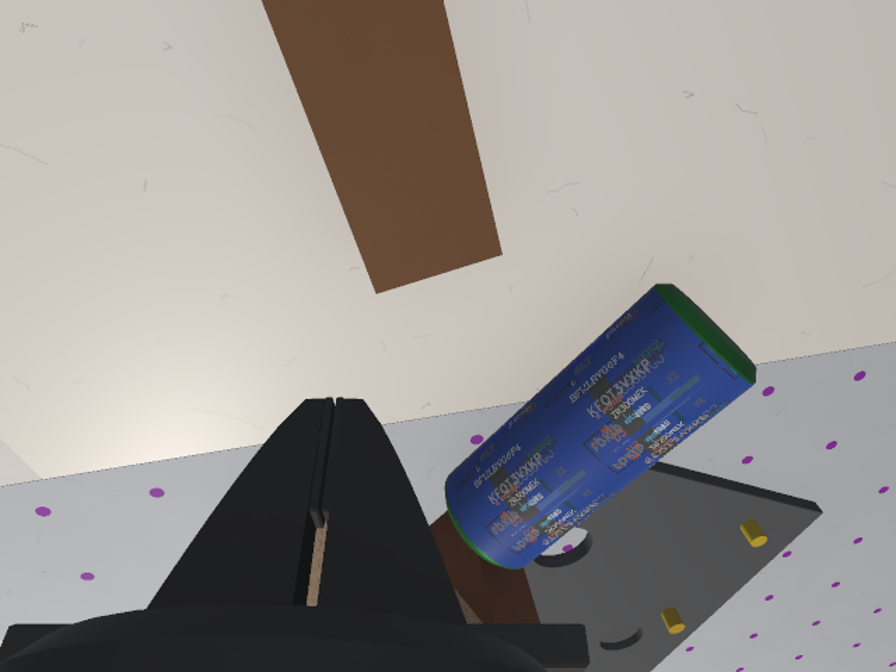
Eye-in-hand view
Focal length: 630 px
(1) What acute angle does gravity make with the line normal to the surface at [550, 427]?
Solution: around 70 deg
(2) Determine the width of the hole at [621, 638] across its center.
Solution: around 3.0cm
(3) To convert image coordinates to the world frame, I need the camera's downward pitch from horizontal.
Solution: around 54 deg
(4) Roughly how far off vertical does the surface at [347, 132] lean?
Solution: around 90 deg
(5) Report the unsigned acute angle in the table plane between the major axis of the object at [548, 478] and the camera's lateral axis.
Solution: around 49 deg
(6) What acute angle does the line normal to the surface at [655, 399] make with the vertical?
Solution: around 31 deg
